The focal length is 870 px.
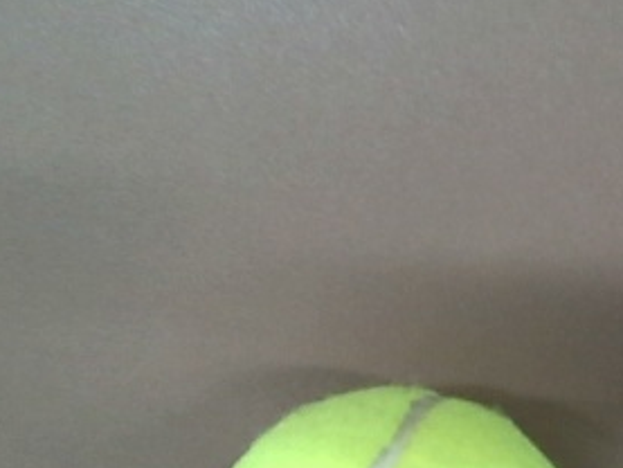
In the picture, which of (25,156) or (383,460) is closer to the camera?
(383,460)

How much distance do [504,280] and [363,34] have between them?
49 mm

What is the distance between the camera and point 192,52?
0.158m

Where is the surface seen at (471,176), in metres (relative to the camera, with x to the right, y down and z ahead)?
(0.028, -0.010, 0.151)

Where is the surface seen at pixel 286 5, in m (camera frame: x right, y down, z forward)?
(-0.004, -0.039, 0.153)

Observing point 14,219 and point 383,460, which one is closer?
point 383,460

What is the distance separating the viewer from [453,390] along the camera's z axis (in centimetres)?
16.1

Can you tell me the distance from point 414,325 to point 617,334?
0.037 m

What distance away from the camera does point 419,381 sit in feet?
0.534

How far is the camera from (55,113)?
0.167m

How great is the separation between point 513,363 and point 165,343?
2.61 inches

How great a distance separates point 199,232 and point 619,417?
0.279 ft

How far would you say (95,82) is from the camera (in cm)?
16.4

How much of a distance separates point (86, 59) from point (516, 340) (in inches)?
3.59

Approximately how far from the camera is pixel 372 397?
5.51 inches

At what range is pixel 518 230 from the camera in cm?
15.1

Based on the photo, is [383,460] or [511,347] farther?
[511,347]

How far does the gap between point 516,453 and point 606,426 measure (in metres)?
0.032

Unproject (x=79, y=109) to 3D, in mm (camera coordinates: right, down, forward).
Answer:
(-40, -22, 166)

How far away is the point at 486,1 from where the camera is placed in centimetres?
14.4

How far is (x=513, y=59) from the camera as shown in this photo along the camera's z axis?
14.5 cm
